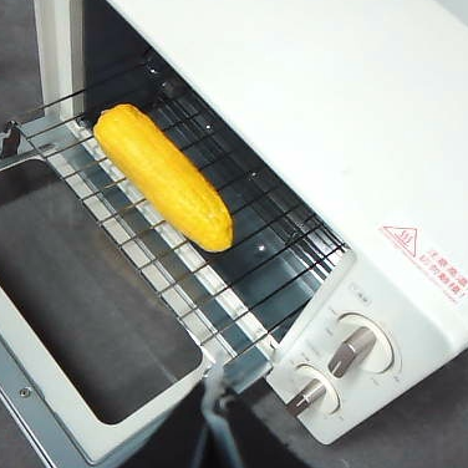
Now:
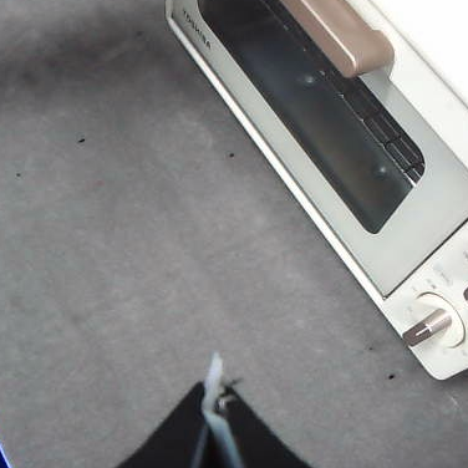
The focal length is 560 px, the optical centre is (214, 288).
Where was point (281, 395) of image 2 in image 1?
out of view
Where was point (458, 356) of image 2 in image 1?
[337, 421]
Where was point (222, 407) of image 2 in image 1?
on the gripper
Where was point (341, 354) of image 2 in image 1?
hidden
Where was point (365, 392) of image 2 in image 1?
hidden
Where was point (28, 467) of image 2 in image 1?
out of view
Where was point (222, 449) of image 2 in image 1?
on the gripper
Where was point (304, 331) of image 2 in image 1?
hidden
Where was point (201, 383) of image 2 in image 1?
on the gripper
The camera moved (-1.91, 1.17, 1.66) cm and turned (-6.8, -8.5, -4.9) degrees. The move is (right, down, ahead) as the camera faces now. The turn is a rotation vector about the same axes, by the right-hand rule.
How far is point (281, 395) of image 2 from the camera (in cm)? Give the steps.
Match in image 1: out of view, so can't triangulate
Estimated depth ≈ 39.4 cm
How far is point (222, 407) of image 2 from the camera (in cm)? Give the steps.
Match in image 1: it moves with the camera, so can't triangulate
Estimated depth ≈ 11.4 cm
